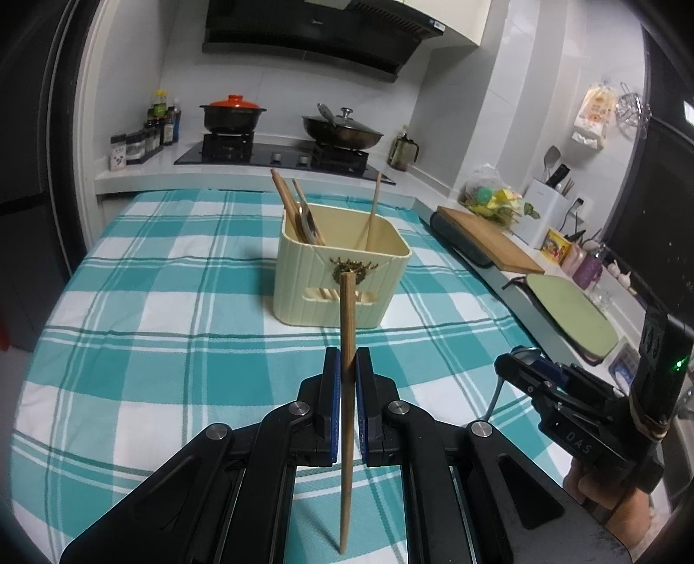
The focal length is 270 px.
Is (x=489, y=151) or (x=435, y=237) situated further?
(x=489, y=151)

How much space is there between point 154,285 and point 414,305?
0.427 m

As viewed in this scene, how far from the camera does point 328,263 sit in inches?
11.73

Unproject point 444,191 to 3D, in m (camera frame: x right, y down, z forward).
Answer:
(0.409, -0.396, 0.998)

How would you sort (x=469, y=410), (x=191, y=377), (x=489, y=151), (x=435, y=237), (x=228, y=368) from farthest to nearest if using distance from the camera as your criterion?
(x=489, y=151) → (x=435, y=237) → (x=469, y=410) → (x=228, y=368) → (x=191, y=377)

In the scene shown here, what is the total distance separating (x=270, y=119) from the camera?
1.022 meters

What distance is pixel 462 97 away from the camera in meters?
0.831

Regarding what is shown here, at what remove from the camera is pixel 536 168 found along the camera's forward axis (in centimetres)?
78.9

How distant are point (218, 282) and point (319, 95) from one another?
42.64 inches

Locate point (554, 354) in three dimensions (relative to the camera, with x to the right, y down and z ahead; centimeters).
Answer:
(40.8, 13.0, 39.1)

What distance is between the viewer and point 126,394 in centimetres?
19.9

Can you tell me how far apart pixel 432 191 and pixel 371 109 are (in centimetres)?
54.8

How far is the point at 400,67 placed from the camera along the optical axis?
2.920 ft

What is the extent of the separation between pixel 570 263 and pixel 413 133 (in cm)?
95.7

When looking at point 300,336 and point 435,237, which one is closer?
point 300,336

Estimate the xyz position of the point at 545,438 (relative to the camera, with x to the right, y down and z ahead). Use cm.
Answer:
(30.2, 22.7, 26.9)

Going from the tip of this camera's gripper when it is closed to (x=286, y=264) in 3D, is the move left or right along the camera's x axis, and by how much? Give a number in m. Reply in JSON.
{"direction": "left", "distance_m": 0.067}

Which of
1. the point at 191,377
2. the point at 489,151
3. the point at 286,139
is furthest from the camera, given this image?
the point at 286,139

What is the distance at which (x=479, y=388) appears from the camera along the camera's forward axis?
0.332 m

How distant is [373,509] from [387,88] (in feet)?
4.860

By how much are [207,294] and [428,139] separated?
117.3 centimetres

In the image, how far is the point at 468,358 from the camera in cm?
38.0

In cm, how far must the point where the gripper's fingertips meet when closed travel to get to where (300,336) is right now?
21.8

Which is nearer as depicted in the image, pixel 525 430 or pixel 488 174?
pixel 525 430

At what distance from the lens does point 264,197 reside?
26.22 inches

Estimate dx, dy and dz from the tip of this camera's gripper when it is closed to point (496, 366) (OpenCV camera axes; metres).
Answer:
(0.117, 0.026, 0.045)

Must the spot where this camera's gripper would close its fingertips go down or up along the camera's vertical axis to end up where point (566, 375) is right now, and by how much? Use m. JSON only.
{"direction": "down", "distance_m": 0.040}
